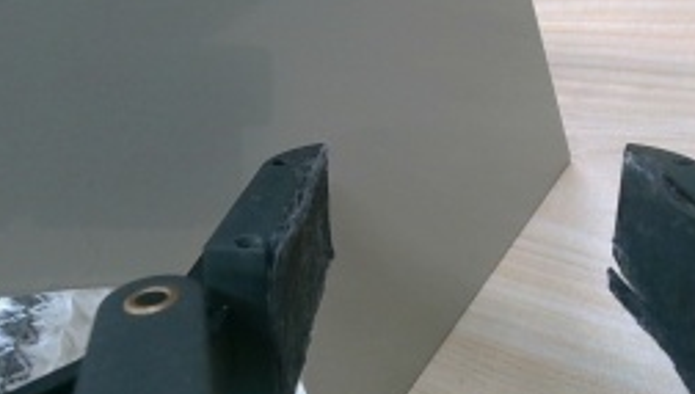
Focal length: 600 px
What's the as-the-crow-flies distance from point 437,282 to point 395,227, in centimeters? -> 3.0 centimeters
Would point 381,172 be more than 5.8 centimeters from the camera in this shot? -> Yes.
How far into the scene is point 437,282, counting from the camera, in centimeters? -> Roughly 16.9 centimeters from the viewpoint.
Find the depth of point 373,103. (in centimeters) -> Point 373,103 sits about 12.6 centimeters away.
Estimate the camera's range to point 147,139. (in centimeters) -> That's 9.2 centimeters.
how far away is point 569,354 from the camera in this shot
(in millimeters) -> Roughly 159 millimeters.
